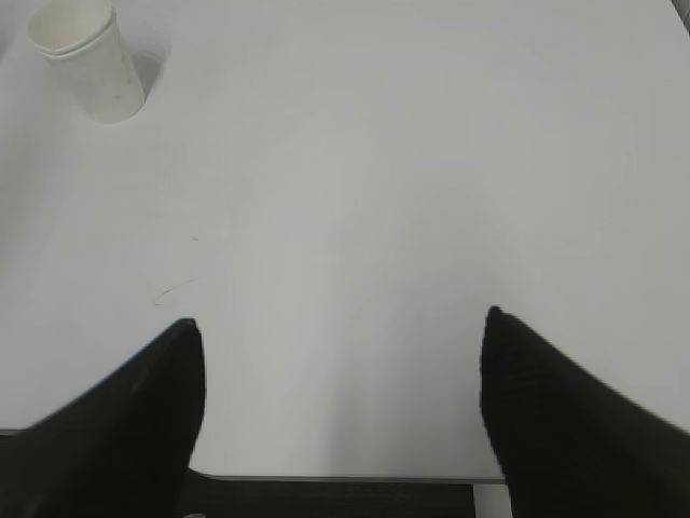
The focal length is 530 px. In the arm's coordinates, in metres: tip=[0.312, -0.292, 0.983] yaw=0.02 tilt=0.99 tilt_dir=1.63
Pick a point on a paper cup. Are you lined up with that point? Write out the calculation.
Paper cup: at (87, 60)
Where the gripper would land, going straight down: (364, 487)
Gap right in the image ≈ -0.203 m
Gap up in the image ≈ 0.304 m
Image right, in the arm's axes = (cos(yaw), sin(yaw)) = (cos(0.02), sin(0.02)) = (1.000, 0.020)
Image up, in the arm's axes = (-sin(yaw), cos(yaw)) = (-0.020, 1.000)
Move = gap right × image right + gap up × image up = -0.203 × (1.000, 0.020) + 0.304 × (-0.020, 1.000) = (-0.209, 0.300) m
New position = tip + move = (0.312, -0.292) + (-0.209, 0.300) = (0.103, 0.008) m
Distance to move = √((-0.209)² + 0.300²) = 0.366 m
Lined up (within 0.02 m)? 0.366 ≥ 0.02, so no
